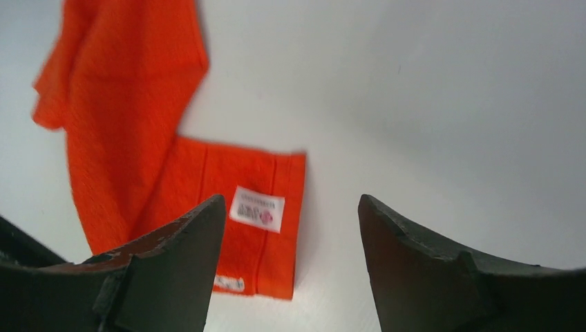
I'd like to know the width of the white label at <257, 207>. 0.03 m
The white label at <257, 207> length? 0.05 m
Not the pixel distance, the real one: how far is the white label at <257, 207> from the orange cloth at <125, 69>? 0.19 m
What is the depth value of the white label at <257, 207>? 0.28 m
